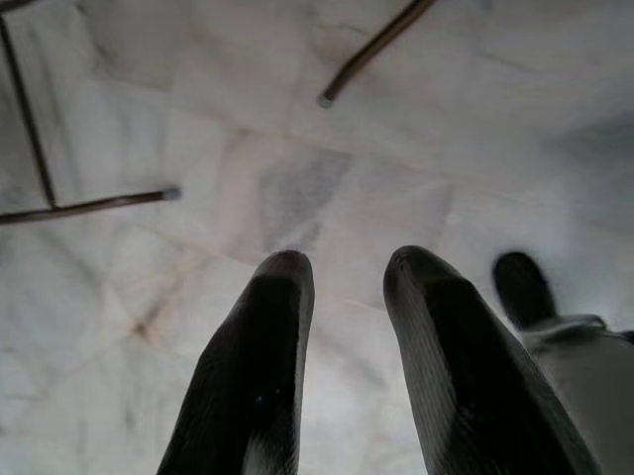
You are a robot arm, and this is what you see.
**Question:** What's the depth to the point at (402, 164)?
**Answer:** 68 cm

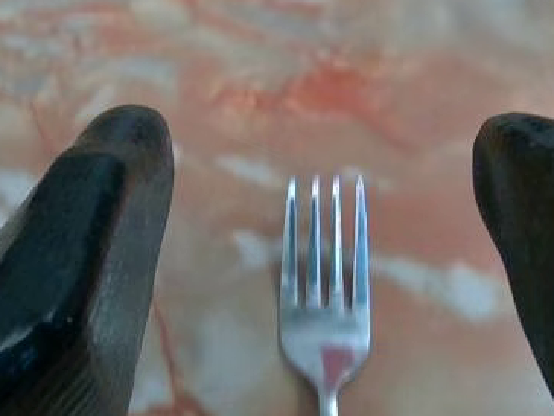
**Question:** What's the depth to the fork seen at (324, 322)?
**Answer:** 15 cm

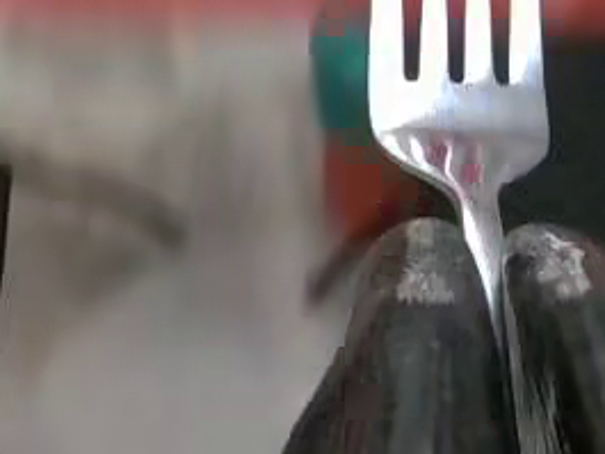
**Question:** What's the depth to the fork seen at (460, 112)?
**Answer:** 11 cm

